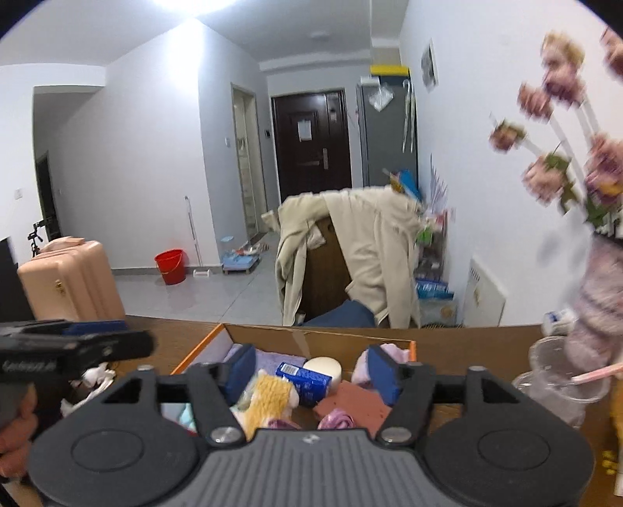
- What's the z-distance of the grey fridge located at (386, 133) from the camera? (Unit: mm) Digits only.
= 2477
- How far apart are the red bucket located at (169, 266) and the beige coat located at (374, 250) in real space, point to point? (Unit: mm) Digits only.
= 2409
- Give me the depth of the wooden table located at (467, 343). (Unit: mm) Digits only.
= 485
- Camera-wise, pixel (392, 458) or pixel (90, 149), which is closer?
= pixel (392, 458)
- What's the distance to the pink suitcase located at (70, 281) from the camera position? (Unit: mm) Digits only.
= 446
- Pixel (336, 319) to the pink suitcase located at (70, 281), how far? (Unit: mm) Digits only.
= 775
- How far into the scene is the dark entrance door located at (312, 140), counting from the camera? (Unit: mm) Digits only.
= 4193
